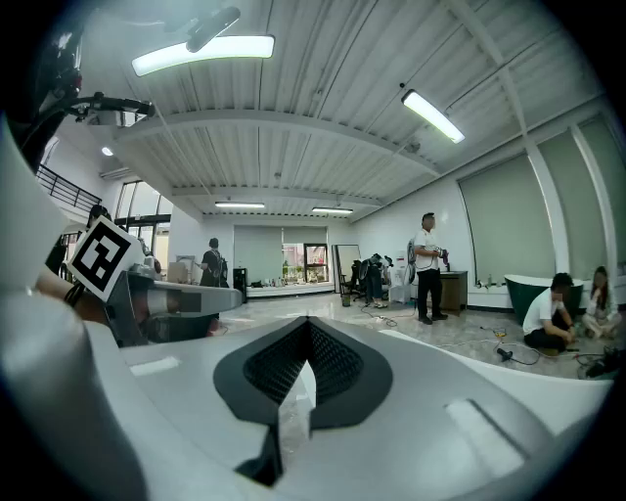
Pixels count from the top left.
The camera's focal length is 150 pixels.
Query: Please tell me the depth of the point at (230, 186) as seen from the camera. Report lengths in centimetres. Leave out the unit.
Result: 302.5
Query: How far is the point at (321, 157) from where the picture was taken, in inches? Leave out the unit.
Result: 93.7
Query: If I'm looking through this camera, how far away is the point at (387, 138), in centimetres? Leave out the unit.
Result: 186.0
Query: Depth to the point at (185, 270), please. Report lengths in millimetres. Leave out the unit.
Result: 3875
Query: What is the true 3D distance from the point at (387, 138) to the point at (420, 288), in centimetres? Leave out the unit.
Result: 253.6
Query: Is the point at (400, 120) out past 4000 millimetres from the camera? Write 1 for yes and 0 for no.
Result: 0
